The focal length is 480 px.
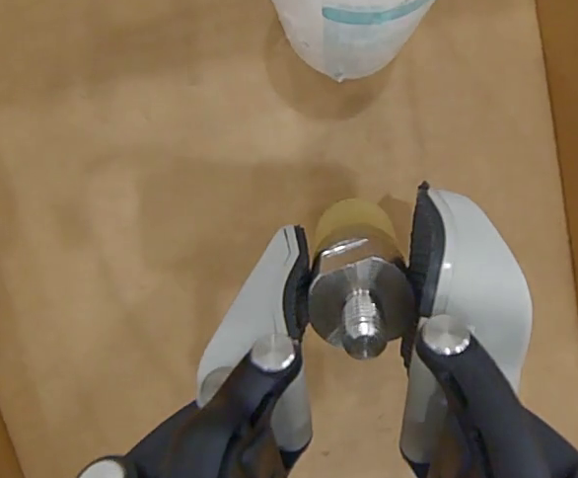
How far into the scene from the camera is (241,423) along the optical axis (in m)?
0.080

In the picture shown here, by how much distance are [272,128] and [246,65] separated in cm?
2.1

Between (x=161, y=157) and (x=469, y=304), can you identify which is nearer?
(x=469, y=304)

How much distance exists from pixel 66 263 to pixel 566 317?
174 millimetres

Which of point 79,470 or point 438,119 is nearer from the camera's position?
point 438,119

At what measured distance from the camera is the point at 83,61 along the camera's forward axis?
0.158 meters

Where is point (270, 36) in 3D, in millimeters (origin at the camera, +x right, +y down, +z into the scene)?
(-7, -64, 151)

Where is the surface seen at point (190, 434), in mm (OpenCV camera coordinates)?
(-15, 30, 77)

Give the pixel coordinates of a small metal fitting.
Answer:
[355, 306]

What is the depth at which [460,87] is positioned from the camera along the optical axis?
14.7 centimetres

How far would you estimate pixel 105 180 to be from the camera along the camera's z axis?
6.44 inches

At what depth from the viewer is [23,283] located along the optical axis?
17.1cm

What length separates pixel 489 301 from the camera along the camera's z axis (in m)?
0.094

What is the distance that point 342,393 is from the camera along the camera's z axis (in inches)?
6.61

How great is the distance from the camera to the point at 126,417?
6.92 inches

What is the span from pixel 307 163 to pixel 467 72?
0.061 m

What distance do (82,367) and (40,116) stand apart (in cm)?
8.4
